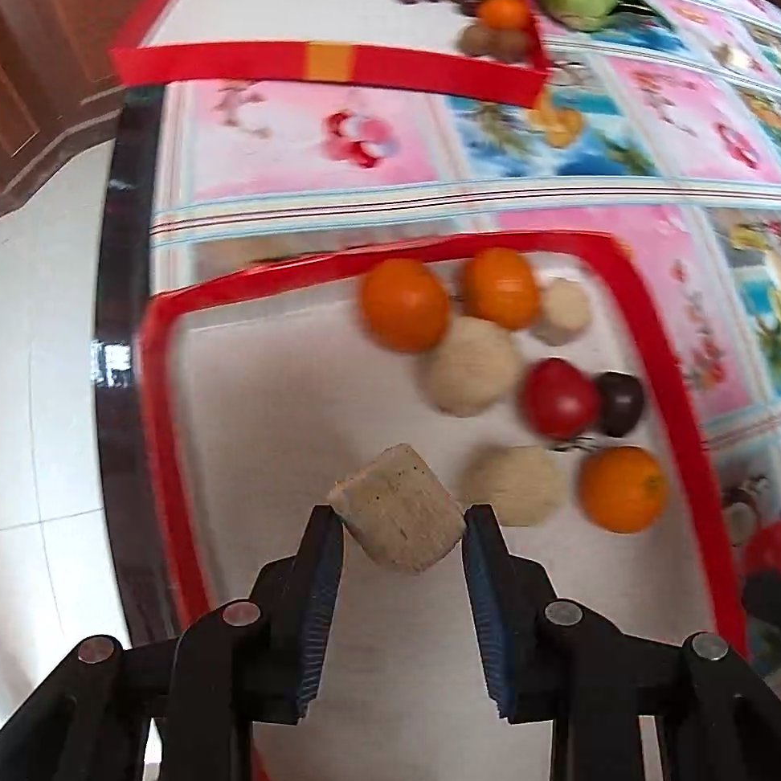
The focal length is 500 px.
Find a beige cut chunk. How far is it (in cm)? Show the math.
Location: (395, 508)
Opposite edges: (365, 467), (437, 561)
Size in the image = √((437 - 365)² + (561 - 467)²) = 118 px
Physical size ≈ 2.7 cm
Distance from the camera = focal length · physical size / size in the image = 500 · 2.7 / 118 = 11.4 cm
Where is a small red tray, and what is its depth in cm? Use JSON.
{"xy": [244, 58], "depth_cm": 22.3}
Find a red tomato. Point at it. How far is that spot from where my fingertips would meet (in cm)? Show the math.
Where the fingertips would meet: pixel (399, 520), depth ≈ 13.1 cm
Red tomato: pixel (556, 398), depth ≈ 17.8 cm
Forward = object depth - fingertip depth = 17.8 - 13.1 = 4.7 cm
Right of the fingertips ≈ 5.8 cm
Down from the fingertips ≈ -3.2 cm
Straight-line distance = √(forward² + right² + down²) = √(4.7² + 5.8² + (-3.2)²) = 8.1 cm
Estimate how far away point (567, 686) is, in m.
0.062
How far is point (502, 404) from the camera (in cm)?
20.0
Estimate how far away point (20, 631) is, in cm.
76.2
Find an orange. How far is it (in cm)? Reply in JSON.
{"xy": [619, 482], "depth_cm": 17.2}
